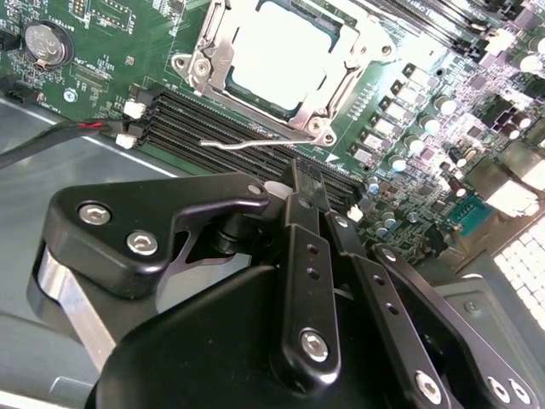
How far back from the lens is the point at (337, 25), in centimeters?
About 16.4 cm from the camera.

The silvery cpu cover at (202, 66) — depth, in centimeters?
The depth is 17.7 cm.

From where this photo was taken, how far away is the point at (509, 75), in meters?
0.176 m, roughly.

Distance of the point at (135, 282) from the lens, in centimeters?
Roughly 6.9 cm from the viewpoint.

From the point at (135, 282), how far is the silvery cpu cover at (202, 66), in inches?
~5.5 in

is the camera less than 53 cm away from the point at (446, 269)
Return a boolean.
True

